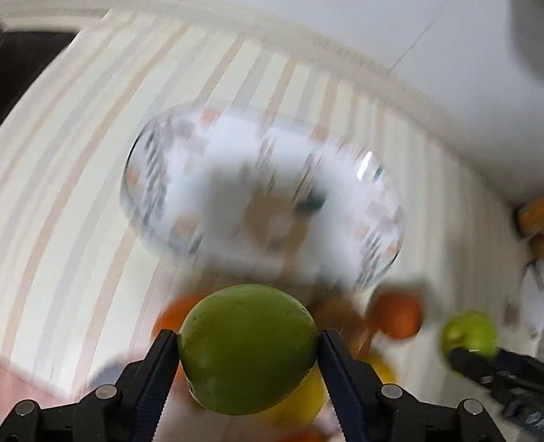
Give me the range from the camera to the patterned oval plate located at (259, 190). I need it in centimetres. Leave out the unit. -> 30.0
Give me the range from the camera to the spot at pixel (201, 46). I need it in centimetres. Leave out the unit. -> 36.3
Give me the range from the camera to the green fruit located at (247, 349). I need it in centimetres. Leave out the unit. -> 9.7
Give me the range from the camera to the spot at pixel (163, 20). I need it in centimetres. Leave out the unit. -> 34.1
